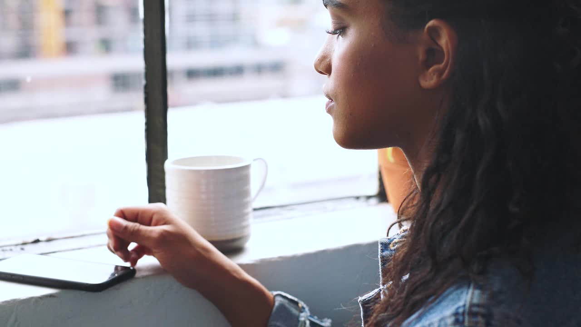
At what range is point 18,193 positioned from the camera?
1015mm

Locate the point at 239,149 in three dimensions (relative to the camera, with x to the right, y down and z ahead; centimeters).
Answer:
(-10, -3, 120)

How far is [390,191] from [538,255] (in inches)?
22.8

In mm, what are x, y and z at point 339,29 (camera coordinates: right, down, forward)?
(62, -169, 740)

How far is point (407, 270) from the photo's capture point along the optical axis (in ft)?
2.36

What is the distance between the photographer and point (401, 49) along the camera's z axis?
670 millimetres

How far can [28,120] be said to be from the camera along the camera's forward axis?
3.22 feet

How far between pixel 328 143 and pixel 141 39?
0.47m

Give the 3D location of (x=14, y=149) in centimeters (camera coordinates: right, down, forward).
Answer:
(-47, -2, 100)

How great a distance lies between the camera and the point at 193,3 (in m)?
1.05

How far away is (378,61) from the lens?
688 millimetres

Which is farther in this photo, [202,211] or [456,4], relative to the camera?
[202,211]

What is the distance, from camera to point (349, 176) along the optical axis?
129cm

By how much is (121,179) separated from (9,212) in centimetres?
20

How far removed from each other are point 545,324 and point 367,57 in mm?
347

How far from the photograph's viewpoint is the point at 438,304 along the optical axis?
0.55 m

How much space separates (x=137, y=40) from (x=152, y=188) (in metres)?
0.26

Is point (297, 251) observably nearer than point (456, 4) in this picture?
No

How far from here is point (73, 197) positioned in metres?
1.06

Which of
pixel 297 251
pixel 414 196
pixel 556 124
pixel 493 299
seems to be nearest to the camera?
pixel 493 299

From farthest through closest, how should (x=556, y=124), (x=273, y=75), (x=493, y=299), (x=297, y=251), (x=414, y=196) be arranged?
(x=273, y=75) → (x=297, y=251) → (x=414, y=196) → (x=556, y=124) → (x=493, y=299)

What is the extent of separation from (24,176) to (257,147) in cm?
44

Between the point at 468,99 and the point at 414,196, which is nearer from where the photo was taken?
the point at 468,99
